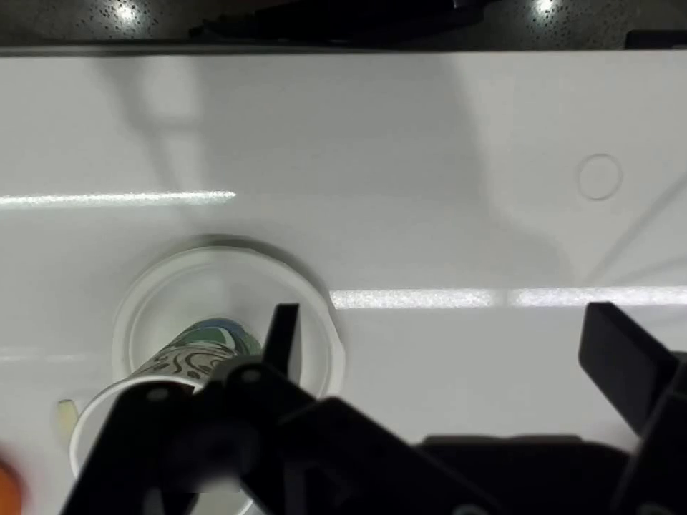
| depth diff the surface at (570,376) - the surface at (622,90) | 0.05 metres |
| depth diff the surface at (565,385) - the surface at (397,443) | 0.26 metres |
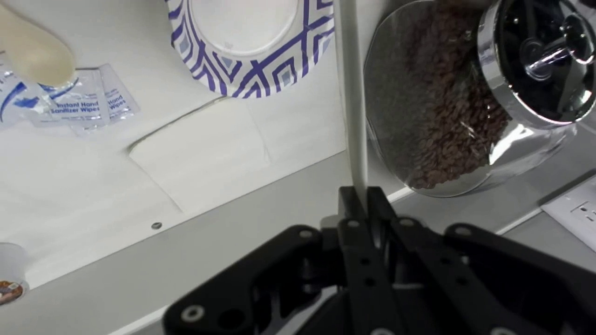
| depth diff the surface at (214,127) - the surface at (237,266) | 0.26 metres |
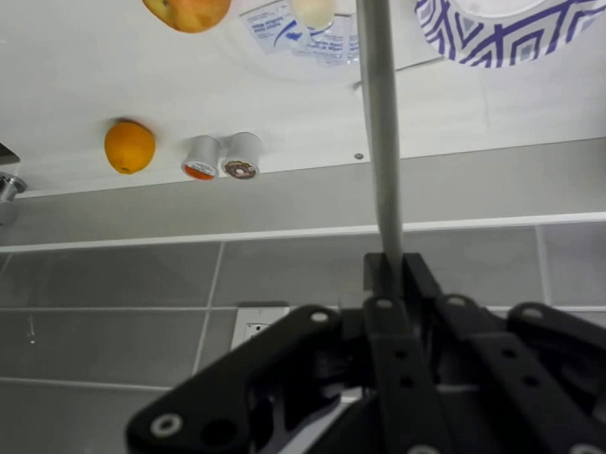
| depth diff the surface at (15,401) - the surface at (573,277) | 0.19 metres |
